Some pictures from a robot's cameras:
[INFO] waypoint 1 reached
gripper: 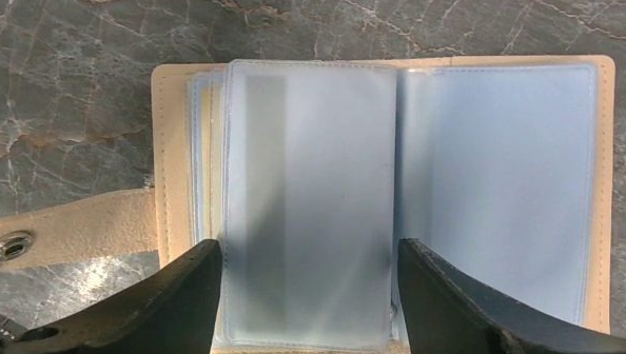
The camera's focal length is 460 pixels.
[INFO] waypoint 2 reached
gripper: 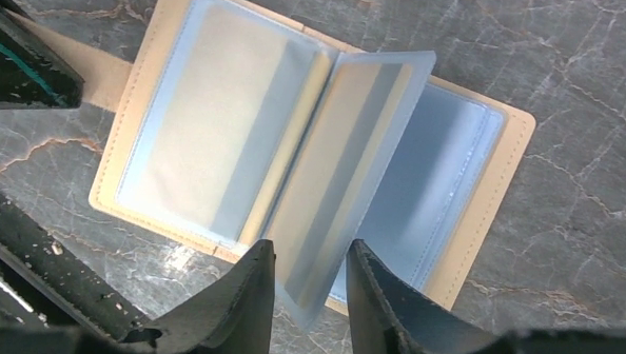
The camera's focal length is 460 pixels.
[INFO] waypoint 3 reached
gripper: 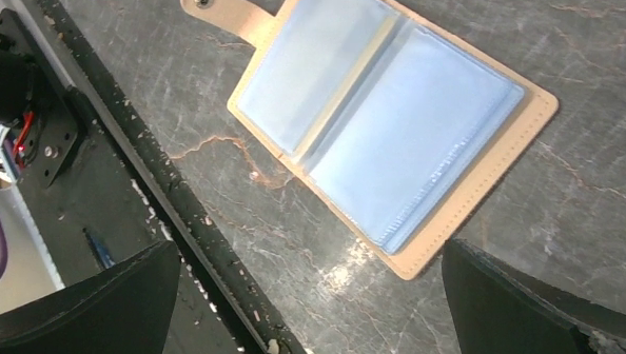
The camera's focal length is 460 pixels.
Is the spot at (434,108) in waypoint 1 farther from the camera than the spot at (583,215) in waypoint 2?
Nope.

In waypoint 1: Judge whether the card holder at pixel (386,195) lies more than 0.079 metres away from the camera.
Yep.

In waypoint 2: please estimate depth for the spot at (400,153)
0.183 metres.

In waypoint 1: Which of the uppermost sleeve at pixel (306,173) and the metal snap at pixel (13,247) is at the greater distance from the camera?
The uppermost sleeve.

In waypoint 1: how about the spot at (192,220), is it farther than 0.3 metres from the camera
Nope.

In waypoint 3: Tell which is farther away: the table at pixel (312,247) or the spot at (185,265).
The spot at (185,265).

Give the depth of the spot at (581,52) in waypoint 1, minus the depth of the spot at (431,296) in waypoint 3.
-0.051 metres.

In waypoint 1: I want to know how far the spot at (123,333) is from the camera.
0.074 metres.

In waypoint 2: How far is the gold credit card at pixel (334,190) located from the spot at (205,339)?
0.085 metres.

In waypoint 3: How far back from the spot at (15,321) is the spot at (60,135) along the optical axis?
0.295 metres.

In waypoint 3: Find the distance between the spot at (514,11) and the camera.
0.206 metres.

